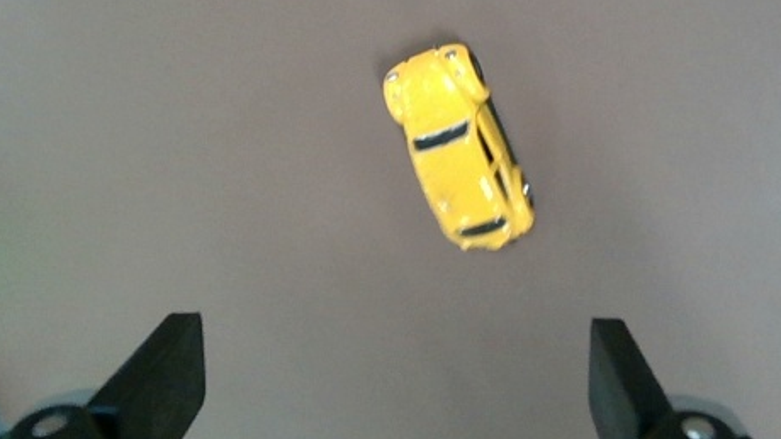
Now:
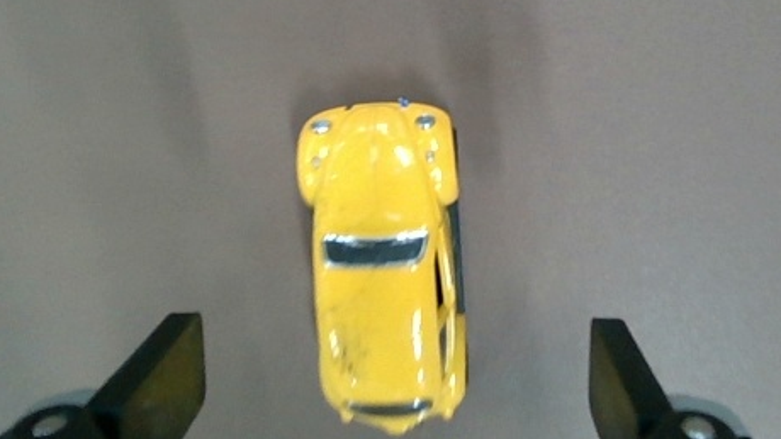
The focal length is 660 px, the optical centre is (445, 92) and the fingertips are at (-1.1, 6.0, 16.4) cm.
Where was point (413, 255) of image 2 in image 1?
[463, 133]
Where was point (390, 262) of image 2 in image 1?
[451, 141]
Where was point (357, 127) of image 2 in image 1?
[413, 70]
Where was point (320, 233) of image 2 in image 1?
[410, 137]
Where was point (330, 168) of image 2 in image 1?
[405, 99]
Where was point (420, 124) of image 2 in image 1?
[448, 57]
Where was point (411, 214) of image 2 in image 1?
[457, 111]
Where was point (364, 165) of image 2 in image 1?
[422, 91]
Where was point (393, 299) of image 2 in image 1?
[459, 162]
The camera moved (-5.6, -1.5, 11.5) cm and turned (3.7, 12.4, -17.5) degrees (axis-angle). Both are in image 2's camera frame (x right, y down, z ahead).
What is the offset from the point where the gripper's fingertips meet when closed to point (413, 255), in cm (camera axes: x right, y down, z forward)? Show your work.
In image 1: (463, 133)
Lens distortion: small
Corrected for the turn = (463, 133) rotated by (-3.7, -12.4, 17.5) degrees = (300, 158)
Parallax in x = 300 - 413 = -113 px
Pixels from centre = 300 - 445 = -145 px
Depth = (focal length * move right - pixels from centre * move ahead) / parallax = (660 * (-5.6) - (-145) * 11.5) / (-113) = (-3696 - (-1667.5)) / (-113) = -2028.5 / (-113) = 18.0 cm
Right of the camera = (x - centre x) * depth / focal length = (413 - 445) * 18.0 / 660 = -0.9 cm
Down from the camera = (y - centre y) * depth / focal length = (255 - 92) * 18.0 / 660 = 4.4 cm
Offset = (right, down, depth) - fingertips = (-0.9, 4.4, 18.0) - (-1.1, 6.0, 16.4) = (0.2, -1.6, 1.6) cm
Between the fingers? no
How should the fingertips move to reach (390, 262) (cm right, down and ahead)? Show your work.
In image 1: (451, 141)
Lens distortion: small
Corrected for the turn = (451, 141) rotated by (-3.7, -12.4, 17.5) degrees = (286, 163)
Parallax in x = 286 - 390 = -104 px
Pixels from centre = 286 - 445 = -159 px
Depth = (focal length * move right - pixels from centre * move ahead) / parallax = (660 * (-5.6) - (-159) * 11.5) / (-104) = (-3696 - (-1828.5)) / (-104) = -1867.5 / (-104) = 18.0 cm
Right of the camera = (x - centre x) * depth / focal length = (390 - 445) * 18.0 / 660 = -1.5 cm
Down from the camera = (y - centre y) * depth / focal length = (262 - 92) * 18.0 / 660 = 4.6 cm
Offset = (right, down, depth) - fingertips = (-1.5, 4.6, 18.0) - (-1.1, 6.0, 16.4) = (-0.4, -1.4, 1.6) cm
Between the fingers? no
